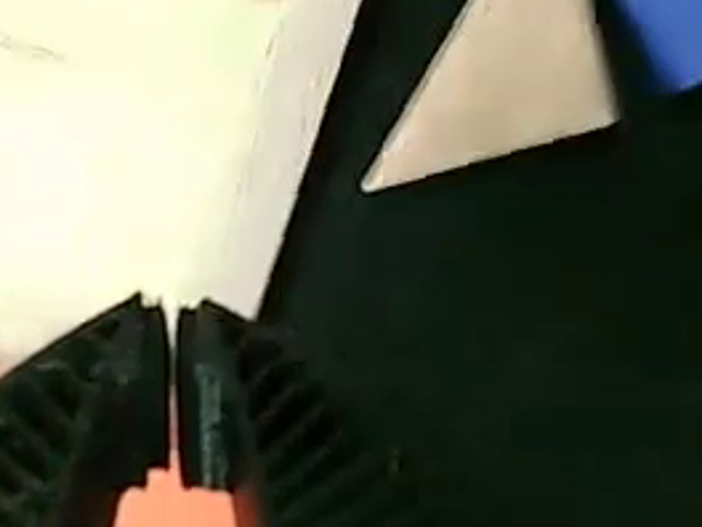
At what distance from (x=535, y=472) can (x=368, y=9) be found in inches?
3.05

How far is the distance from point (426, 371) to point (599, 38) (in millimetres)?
57

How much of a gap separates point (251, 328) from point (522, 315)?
72 millimetres

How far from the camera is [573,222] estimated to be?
0.185 m

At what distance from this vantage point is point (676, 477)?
7.78 inches

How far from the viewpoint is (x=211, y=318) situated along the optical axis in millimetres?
129

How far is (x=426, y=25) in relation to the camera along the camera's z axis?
0.176 m

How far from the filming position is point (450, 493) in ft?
0.339

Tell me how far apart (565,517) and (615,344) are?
0.030 m

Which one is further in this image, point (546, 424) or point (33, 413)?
point (546, 424)

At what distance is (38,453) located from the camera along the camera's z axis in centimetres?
10.6

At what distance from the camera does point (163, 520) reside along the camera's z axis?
190mm

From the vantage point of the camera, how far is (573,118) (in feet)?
0.576

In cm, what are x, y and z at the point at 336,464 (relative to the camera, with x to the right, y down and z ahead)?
(-0.1, 1.7, 10.7)

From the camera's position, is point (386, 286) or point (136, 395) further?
point (386, 286)

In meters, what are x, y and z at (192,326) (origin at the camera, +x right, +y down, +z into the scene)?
(-0.017, 0.007, 0.130)

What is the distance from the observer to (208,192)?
0.590 ft

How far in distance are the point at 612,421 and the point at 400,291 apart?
0.039 m

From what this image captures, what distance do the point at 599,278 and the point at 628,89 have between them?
1.14 inches

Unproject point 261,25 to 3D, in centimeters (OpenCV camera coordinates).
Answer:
(-1.3, -3.4, 17.2)
